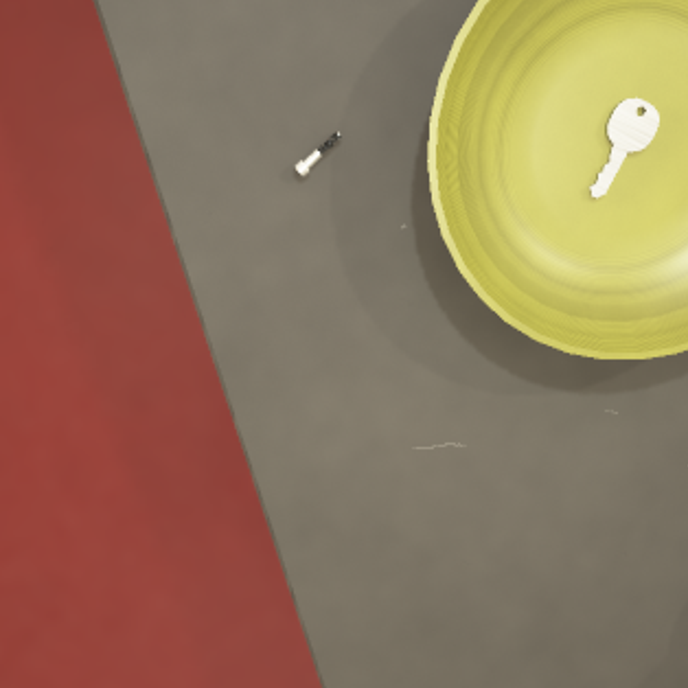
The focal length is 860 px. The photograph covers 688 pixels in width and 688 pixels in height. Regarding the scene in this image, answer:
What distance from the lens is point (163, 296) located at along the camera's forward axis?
122.2cm

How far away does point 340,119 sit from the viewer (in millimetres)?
358

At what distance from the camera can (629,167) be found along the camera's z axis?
368 mm

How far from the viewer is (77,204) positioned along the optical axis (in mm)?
1183

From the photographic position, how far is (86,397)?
1246mm

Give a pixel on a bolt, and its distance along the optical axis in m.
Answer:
(316,156), 0.355 m

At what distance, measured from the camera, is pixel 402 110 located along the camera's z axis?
0.359 metres

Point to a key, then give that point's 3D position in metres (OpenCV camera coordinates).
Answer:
(625, 139), at (0.113, -0.082, 0.361)
